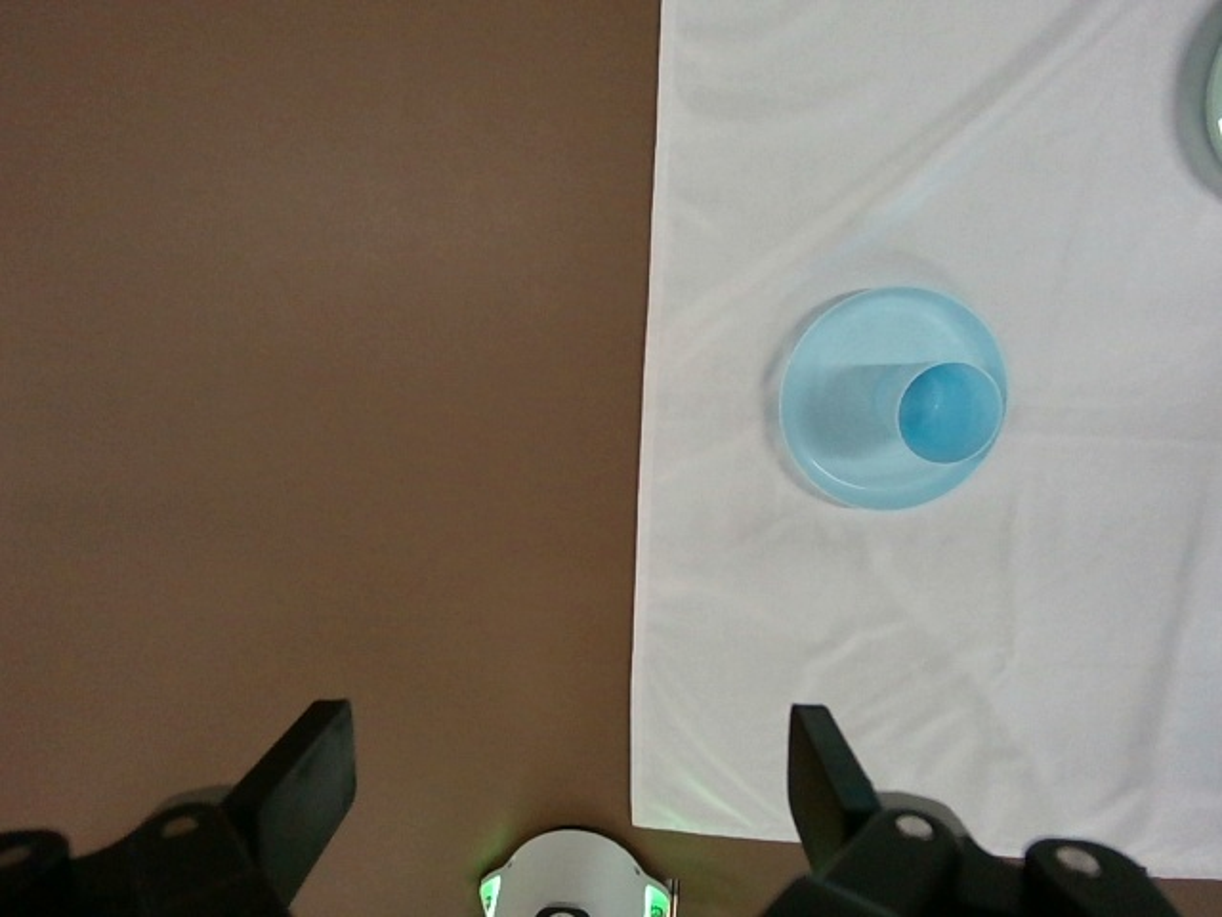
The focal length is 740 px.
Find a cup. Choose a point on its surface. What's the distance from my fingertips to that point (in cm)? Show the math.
Where the fingertips would meet: pixel (570, 746), depth ≈ 16.4 cm
Cup: pixel (949, 413), depth ≈ 56.3 cm
Forward = object depth - fingertip depth = 56.3 - 16.4 = 39.9 cm
Right of the fingertips ≈ 26.4 cm
Down from the fingertips ≈ -10.3 cm
Straight-line distance = √(forward² + right² + down²) = √(39.9² + 26.4² + (-10.3)²) = 48.9 cm
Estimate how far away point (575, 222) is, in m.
0.595
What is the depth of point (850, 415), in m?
0.616
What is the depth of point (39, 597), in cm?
68.8
